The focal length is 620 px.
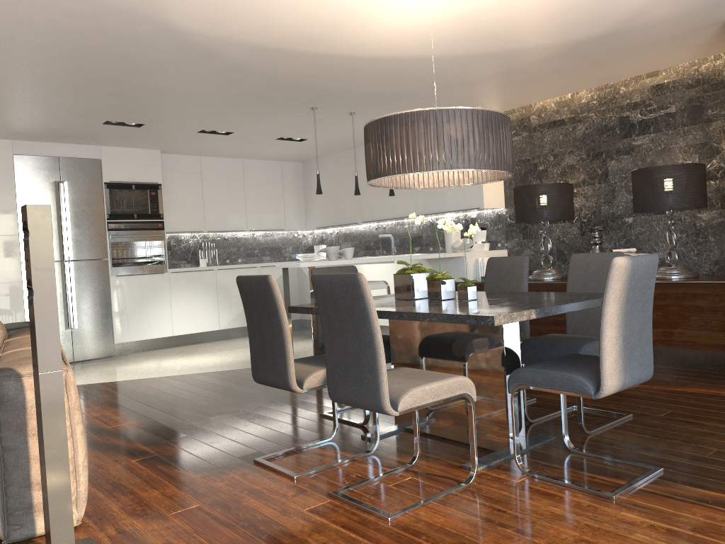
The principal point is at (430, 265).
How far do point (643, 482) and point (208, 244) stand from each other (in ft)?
23.9

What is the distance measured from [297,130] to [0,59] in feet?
10.6

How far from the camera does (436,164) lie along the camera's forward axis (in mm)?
3004

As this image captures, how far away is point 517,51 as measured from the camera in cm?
471

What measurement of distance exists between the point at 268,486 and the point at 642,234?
14.0 feet

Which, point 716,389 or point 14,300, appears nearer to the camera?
point 716,389

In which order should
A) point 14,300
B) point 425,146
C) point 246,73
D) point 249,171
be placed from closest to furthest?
point 425,146 < point 246,73 < point 14,300 < point 249,171

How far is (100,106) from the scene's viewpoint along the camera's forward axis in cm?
560

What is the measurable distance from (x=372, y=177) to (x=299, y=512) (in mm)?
1632

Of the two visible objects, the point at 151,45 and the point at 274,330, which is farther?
the point at 151,45

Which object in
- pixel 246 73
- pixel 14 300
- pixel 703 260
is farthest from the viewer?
pixel 14 300

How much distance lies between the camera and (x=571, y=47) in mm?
4679

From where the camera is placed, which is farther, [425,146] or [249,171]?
[249,171]

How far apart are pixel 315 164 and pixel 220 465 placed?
659 centimetres

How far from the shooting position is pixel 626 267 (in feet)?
8.17

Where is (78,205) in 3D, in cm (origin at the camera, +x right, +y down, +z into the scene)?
(-406, -70, 718)

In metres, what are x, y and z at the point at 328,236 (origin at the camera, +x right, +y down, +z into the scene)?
(-1.60, -0.46, 9.68)

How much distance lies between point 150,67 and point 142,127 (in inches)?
85.6

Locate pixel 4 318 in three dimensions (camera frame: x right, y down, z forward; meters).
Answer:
(-4.57, 0.56, 6.67)

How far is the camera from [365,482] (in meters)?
2.79

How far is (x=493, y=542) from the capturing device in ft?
7.14

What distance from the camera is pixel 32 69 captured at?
14.7 feet

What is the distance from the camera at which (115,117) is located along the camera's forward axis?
6.05m
